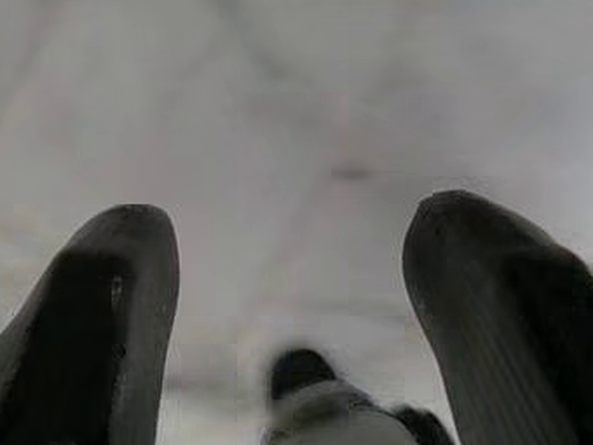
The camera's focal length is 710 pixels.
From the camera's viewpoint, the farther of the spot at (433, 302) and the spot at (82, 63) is the spot at (82, 63).
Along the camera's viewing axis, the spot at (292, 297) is 0.674 m out.
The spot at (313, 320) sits 0.670 m from the camera.
